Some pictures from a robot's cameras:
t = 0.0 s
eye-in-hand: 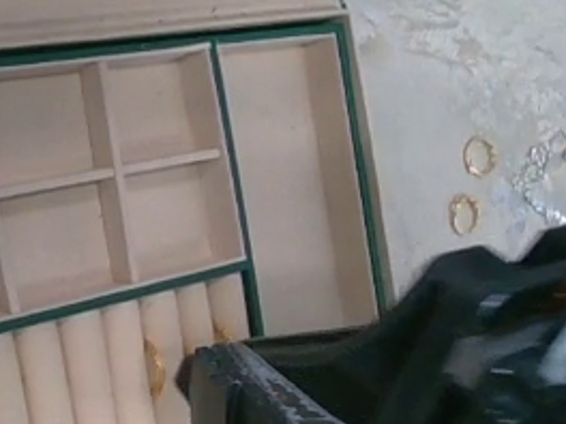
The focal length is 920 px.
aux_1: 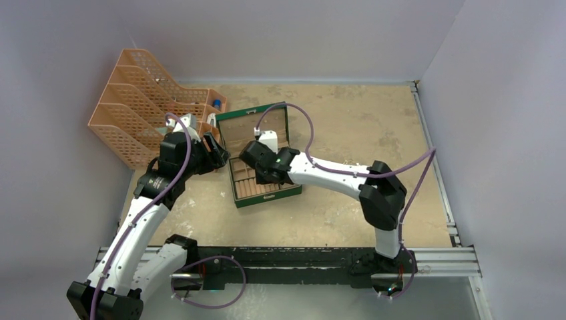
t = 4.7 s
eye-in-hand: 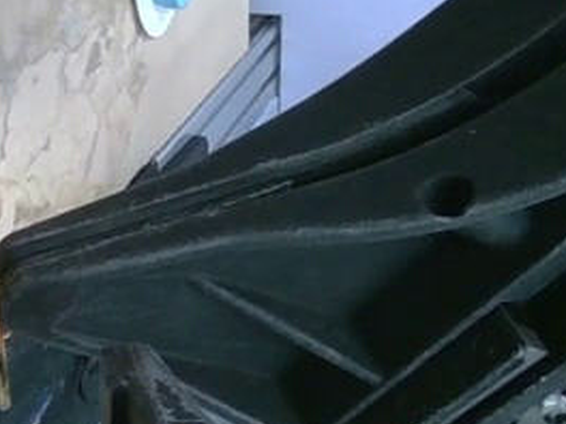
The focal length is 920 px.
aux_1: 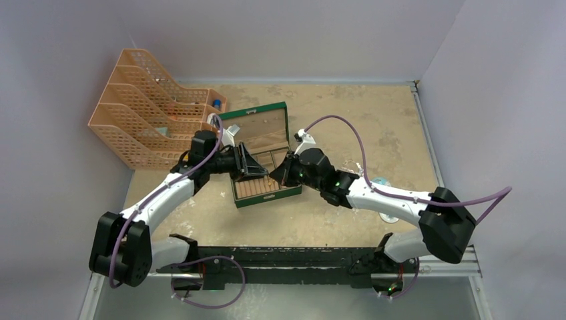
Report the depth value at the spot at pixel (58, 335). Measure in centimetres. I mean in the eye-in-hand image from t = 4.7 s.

It's about 16.3 cm away.

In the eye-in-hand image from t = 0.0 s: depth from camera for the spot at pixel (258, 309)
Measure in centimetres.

35.7 cm from the camera.

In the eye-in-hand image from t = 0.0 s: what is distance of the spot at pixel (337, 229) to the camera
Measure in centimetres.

Roughly 40.4 cm from the viewpoint.

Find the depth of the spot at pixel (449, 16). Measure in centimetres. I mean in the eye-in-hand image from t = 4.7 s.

Depth: 18.8 cm.

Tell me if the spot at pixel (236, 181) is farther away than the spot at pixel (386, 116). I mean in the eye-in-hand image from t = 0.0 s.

no

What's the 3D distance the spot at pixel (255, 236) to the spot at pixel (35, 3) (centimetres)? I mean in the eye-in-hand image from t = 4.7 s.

They're about 30.4 cm apart.

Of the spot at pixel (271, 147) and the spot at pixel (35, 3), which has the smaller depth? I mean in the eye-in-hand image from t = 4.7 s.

The spot at pixel (271, 147) is nearer the lens.

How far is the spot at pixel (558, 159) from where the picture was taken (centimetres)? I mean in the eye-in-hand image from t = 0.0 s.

It's about 58.2 cm away.

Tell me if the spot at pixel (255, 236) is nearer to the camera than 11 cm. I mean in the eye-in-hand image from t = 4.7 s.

no

